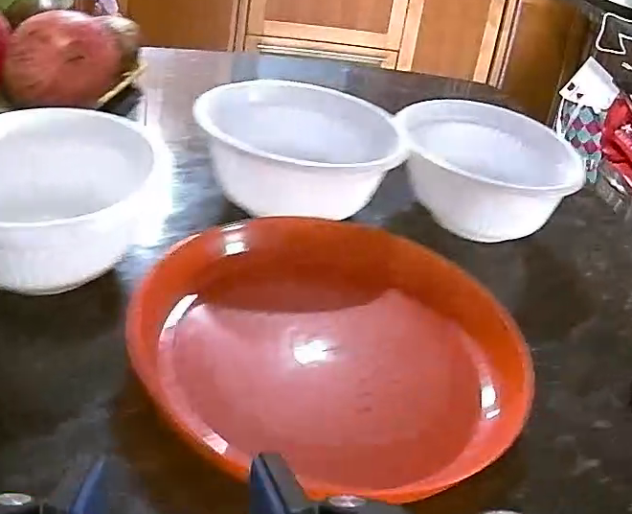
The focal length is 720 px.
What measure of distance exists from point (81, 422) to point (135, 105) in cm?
33.5

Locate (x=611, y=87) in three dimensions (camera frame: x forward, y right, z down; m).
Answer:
(2.337, 1.064, -0.597)

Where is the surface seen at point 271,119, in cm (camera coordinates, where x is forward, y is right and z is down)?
(47.7, -2.9, -9.3)

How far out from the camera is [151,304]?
0.329 meters

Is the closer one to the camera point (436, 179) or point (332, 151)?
point (436, 179)

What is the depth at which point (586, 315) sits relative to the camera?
1.403 feet

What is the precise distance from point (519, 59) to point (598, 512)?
283.4 cm

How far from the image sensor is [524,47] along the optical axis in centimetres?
282.7

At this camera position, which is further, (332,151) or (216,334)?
(332,151)

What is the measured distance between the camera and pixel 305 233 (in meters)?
0.405

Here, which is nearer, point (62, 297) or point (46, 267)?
point (46, 267)

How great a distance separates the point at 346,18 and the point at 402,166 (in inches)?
90.38

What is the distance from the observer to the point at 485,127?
515mm

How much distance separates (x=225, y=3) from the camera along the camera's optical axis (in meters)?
2.557

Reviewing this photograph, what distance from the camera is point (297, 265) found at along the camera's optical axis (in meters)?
0.401

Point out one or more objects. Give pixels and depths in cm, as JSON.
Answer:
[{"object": "orange plate", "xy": [331, 349], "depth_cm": 35.2}]

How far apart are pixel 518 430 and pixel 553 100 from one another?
9.669 ft

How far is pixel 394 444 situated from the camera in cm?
30.8
